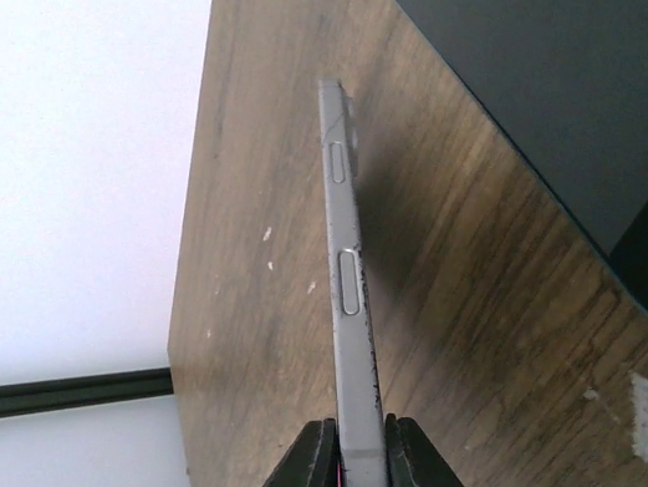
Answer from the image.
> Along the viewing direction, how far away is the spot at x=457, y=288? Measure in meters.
0.143 m
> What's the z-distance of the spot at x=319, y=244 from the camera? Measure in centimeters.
23.2 cm
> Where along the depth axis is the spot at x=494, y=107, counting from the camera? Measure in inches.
4.7 in
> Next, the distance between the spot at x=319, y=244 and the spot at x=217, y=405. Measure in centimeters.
25.5 cm
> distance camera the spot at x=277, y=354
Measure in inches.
11.2 in
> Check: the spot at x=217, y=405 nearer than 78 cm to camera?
yes
